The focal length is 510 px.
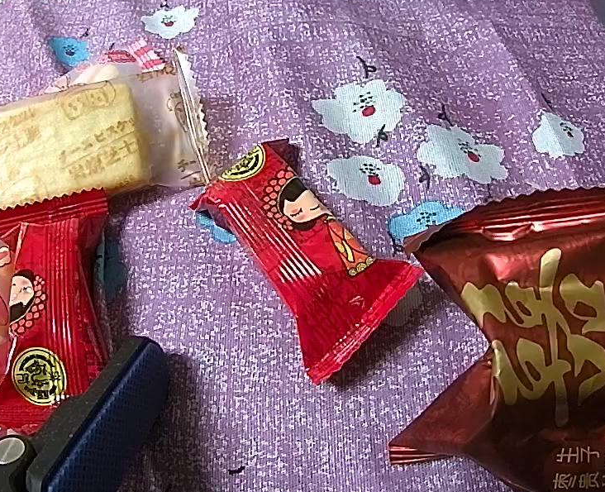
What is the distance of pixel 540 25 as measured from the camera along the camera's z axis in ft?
0.562

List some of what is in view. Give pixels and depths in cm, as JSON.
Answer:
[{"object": "dark red foil pouch", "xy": [544, 328], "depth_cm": 8.4}]

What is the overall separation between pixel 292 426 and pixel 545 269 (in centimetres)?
6.4

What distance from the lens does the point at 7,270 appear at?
124 mm

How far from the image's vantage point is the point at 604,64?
15.9 cm

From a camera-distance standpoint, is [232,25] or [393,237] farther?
[232,25]

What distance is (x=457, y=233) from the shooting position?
9.2 cm

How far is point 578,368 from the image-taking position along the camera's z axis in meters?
0.081

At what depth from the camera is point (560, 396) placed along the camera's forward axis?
0.270 feet

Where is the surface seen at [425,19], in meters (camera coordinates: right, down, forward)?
(0.046, -0.088, 0.179)

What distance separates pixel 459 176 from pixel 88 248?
10.6 cm

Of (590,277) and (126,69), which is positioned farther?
(126,69)

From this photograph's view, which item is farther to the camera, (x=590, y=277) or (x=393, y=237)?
(x=393, y=237)

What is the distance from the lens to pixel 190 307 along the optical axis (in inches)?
5.08

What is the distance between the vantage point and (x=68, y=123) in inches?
5.72

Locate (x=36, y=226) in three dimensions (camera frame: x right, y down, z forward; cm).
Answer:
(-7.5, -0.4, 12.9)

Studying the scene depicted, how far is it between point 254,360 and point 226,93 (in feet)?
0.311

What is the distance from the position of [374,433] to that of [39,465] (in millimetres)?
70
